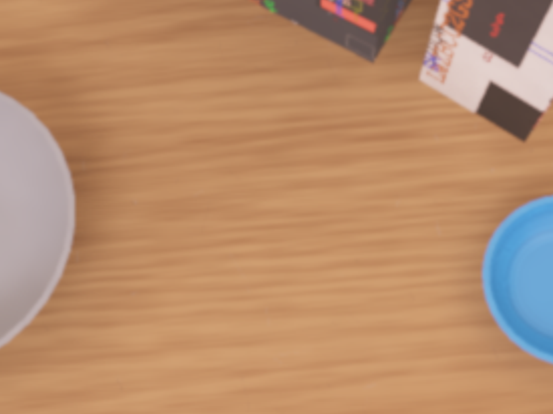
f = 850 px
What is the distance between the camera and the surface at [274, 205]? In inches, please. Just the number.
17.3

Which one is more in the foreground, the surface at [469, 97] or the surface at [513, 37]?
surface at [513, 37]

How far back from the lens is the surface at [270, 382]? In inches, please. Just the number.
16.2

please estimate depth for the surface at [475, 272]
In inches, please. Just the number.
16.7

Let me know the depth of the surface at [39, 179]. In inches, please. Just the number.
16.9

